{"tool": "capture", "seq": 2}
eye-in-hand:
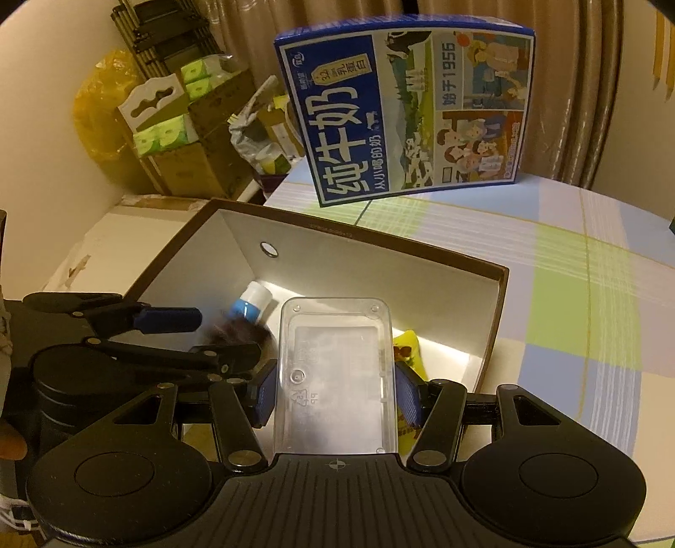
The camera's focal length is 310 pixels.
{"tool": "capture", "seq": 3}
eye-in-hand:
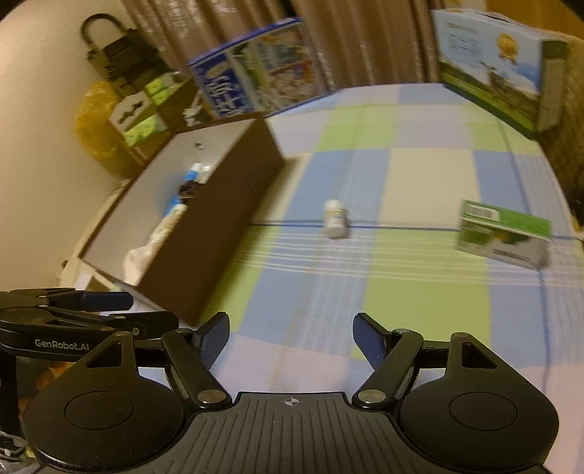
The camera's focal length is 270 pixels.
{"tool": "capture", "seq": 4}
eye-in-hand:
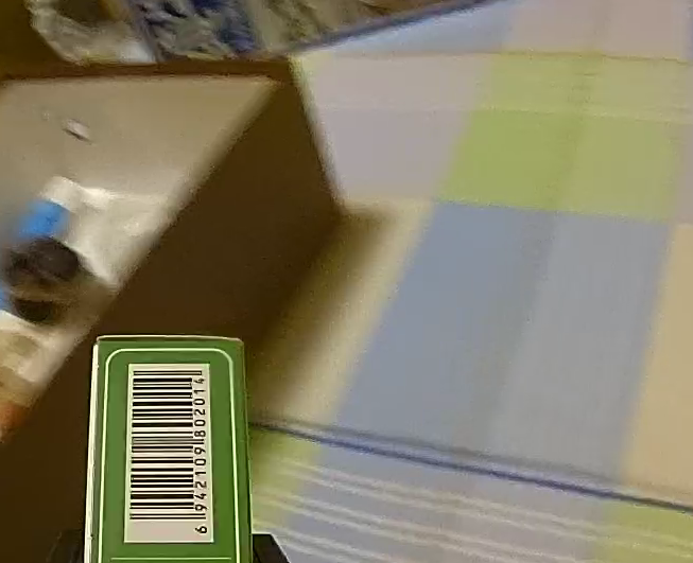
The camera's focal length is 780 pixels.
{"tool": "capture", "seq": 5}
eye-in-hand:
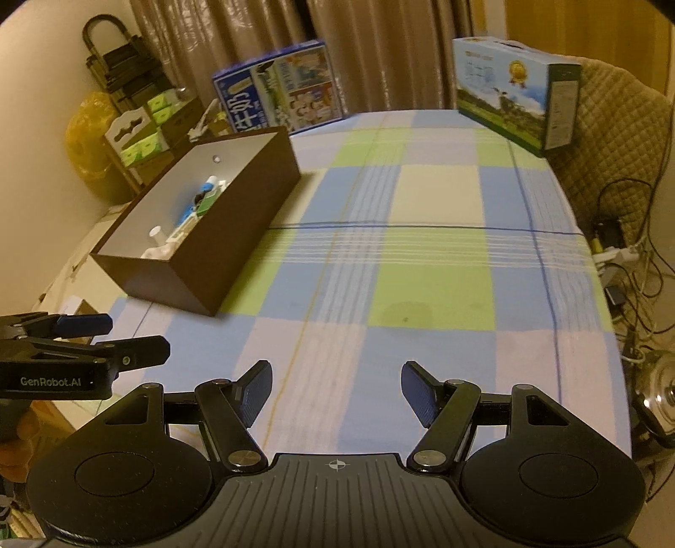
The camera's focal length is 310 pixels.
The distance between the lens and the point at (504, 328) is 31.4 cm.
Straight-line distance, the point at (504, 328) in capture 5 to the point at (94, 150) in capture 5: 183.8 cm.
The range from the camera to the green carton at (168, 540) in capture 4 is 11.7 cm.
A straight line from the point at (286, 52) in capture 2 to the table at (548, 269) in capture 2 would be 34.8 cm long.
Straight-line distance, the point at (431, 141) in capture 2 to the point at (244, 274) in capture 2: 25.9 cm.
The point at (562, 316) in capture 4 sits 39.9 cm from the camera.
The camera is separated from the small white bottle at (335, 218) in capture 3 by 35.0 cm.
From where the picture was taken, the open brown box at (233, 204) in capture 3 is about 38.8 cm away.
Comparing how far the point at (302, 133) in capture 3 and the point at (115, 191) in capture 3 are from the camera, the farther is the point at (115, 191) in capture 3.
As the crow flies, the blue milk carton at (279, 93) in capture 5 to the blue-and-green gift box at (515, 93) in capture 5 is 52.6 cm.
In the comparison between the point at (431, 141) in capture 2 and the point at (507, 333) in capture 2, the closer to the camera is the point at (507, 333) in capture 2.
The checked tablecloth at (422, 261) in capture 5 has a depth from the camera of 40.1 cm.
